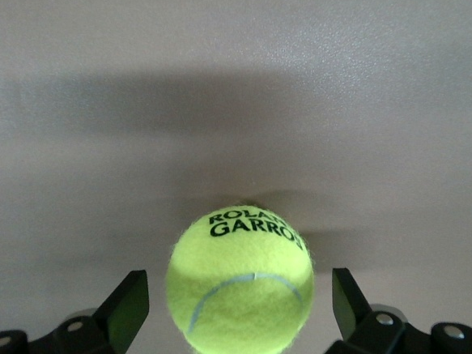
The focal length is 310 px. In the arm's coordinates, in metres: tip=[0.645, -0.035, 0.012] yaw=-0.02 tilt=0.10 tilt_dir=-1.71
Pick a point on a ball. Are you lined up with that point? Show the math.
Ball: pixel (240, 280)
Going straight down, the gripper lands at: (240, 274)
Gap right in the image ≈ 0.004 m
Gap up in the image ≈ 0.022 m
Image right, in the arm's axes = (cos(yaw), sin(yaw)) = (cos(-0.02), sin(-0.02)) = (1.000, -0.020)
Image up, in the arm's axes = (-sin(yaw), cos(yaw)) = (0.020, 1.000)
Move = gap right × image right + gap up × image up = 0.004 × (1.000, -0.020) + 0.022 × (0.020, 1.000) = (0.004, 0.022) m
Target = tip + move = (0.645, -0.035) + (0.004, 0.022) = (0.649, -0.013) m
Distance to move = √(0.004² + 0.022²) = 0.022 m
Lined up (within 0.02 m)? 0.022 ≥ 0.02, so no
